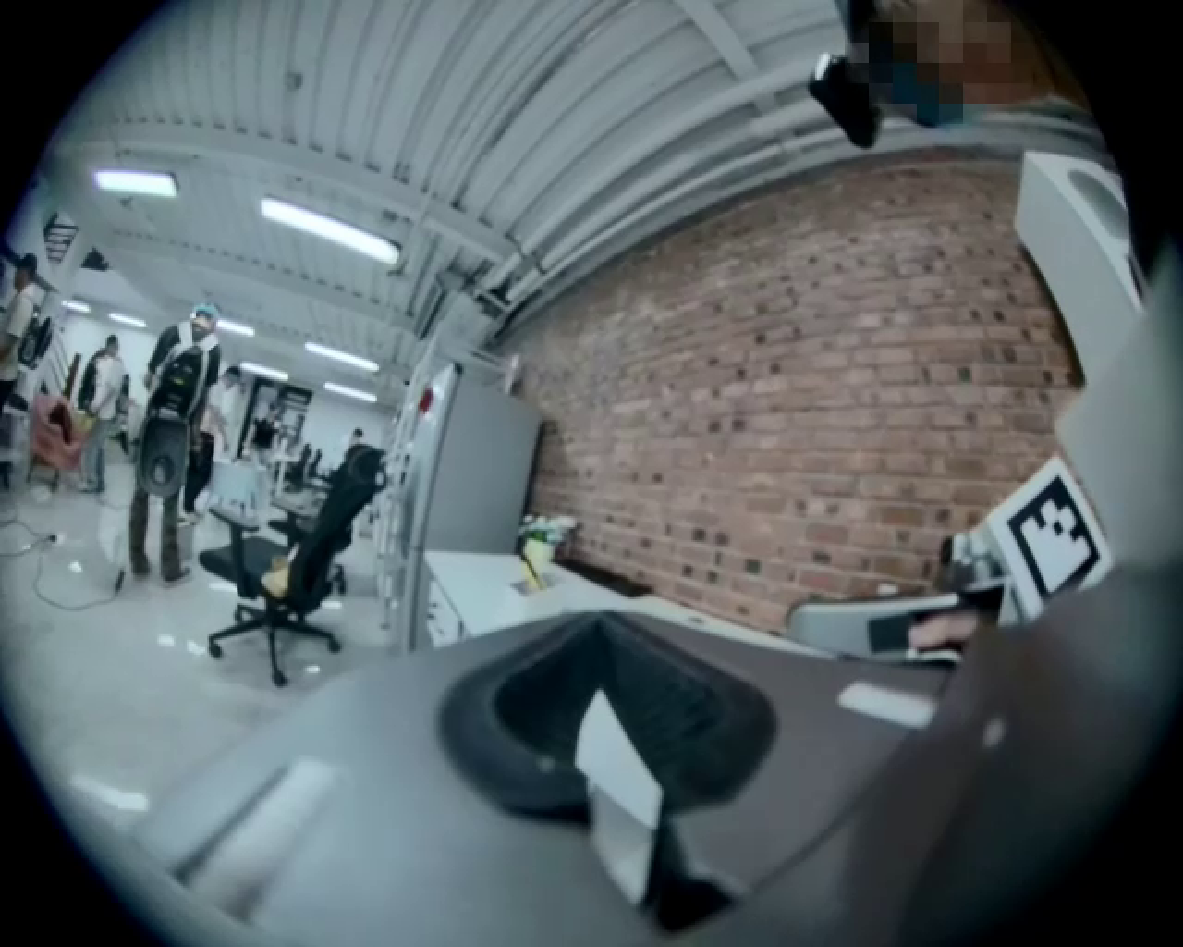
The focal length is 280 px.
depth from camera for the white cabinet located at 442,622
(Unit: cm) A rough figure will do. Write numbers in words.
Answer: Sixty-eight centimetres.
